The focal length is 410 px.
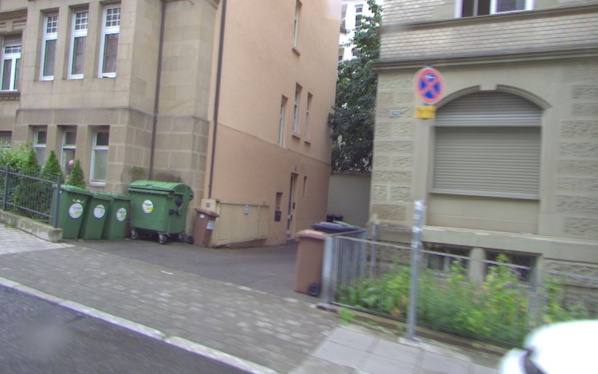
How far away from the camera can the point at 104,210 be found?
8.93 m

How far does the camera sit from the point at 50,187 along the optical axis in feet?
27.9

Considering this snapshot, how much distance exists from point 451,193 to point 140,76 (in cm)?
798

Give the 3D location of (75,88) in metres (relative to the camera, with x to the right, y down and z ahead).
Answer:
(-5.96, -2.53, 10.82)

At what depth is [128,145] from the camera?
1015 cm

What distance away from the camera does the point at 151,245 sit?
30.9 ft

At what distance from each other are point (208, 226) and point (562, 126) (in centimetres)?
790

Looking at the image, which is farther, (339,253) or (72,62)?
(72,62)

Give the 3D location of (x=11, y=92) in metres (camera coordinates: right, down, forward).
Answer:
(-9.56, -3.02, 13.43)

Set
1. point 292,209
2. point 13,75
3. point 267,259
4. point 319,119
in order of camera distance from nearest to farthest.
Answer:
point 267,259 < point 13,75 < point 292,209 < point 319,119

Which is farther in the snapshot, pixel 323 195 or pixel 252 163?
pixel 323 195

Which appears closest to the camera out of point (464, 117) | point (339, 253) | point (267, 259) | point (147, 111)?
point (339, 253)

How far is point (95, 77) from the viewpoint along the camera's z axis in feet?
35.1

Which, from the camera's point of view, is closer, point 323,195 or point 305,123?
point 305,123

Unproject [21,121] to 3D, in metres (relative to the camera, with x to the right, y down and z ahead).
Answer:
(-7.82, -1.77, 11.37)

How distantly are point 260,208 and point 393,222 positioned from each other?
634 centimetres

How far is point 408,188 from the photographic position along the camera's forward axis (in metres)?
8.66

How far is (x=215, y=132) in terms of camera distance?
11457mm

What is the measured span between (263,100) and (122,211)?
660 centimetres

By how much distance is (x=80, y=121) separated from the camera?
10.6 metres

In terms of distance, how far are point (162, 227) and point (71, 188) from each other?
2144mm

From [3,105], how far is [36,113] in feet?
10.8

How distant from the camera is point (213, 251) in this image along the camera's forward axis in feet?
33.6
